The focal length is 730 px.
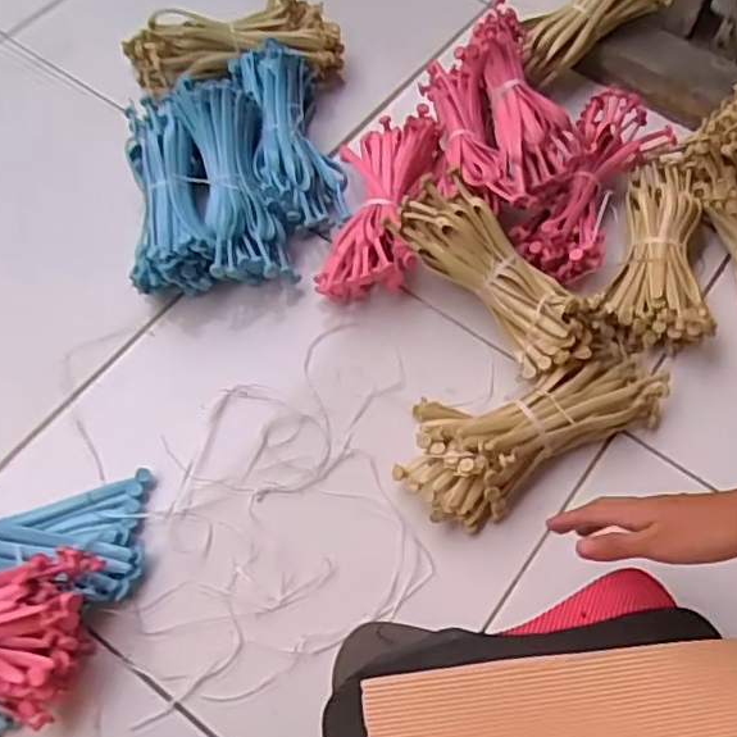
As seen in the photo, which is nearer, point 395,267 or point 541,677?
point 541,677

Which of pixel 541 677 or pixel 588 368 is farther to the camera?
pixel 588 368

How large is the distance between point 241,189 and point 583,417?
371mm

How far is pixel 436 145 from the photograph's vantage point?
29.61 inches

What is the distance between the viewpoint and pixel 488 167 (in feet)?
2.238

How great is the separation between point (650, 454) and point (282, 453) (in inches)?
12.61

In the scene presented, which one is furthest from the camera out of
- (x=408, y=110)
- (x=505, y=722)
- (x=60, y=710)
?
(x=408, y=110)

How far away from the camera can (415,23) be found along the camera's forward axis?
3.885 feet

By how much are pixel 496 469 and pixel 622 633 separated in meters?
0.161

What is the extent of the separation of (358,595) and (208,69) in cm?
55.6

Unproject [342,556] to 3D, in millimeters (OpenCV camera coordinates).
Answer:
(-20, 152, 587)

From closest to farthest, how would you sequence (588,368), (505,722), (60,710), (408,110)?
(505,722) → (60,710) → (588,368) → (408,110)

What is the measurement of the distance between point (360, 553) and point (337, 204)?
1.121 ft

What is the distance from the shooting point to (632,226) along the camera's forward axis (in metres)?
0.697

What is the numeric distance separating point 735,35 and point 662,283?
32.1 cm

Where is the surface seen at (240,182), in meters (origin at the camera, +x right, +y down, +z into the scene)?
(-0.117, -0.171, 0.693)

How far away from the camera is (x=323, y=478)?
61.8 cm

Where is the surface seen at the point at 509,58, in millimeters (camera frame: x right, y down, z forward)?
(137, -299, 715)

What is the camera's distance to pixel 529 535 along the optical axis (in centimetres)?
60.2

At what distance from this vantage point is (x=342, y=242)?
0.680 metres

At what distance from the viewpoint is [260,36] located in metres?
0.780

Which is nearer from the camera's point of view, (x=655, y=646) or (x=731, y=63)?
(x=655, y=646)

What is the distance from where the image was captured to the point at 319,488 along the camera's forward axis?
0.614 metres
